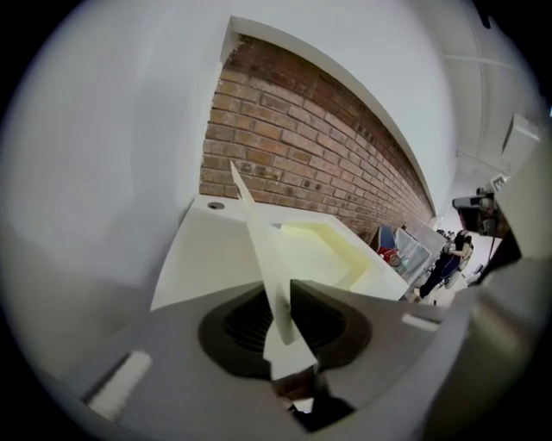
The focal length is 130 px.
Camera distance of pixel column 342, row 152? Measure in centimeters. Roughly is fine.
approx. 63 cm
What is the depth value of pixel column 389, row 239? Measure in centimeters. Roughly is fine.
approx. 103 cm
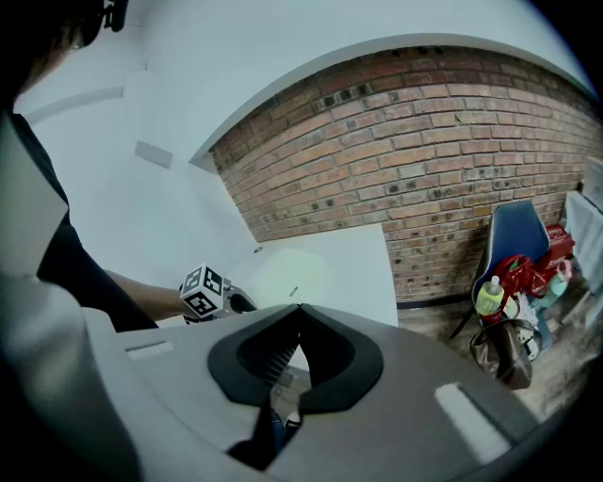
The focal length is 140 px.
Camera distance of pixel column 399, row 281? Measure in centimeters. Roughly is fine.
approx. 78 cm
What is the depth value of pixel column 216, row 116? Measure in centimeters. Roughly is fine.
approx. 43 cm
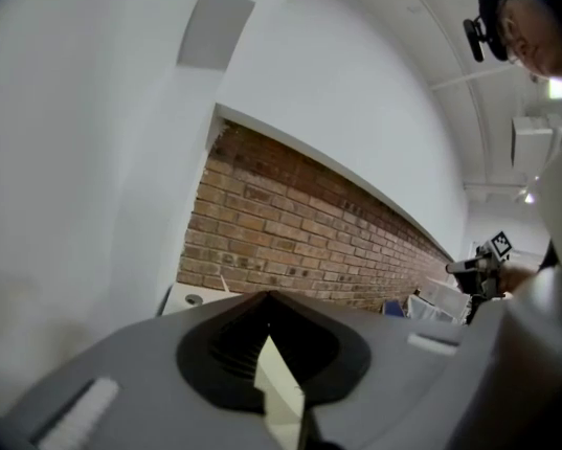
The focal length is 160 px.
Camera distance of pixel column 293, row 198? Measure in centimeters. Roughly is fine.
approx. 69 cm
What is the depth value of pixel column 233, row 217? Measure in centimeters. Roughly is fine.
approx. 60 cm
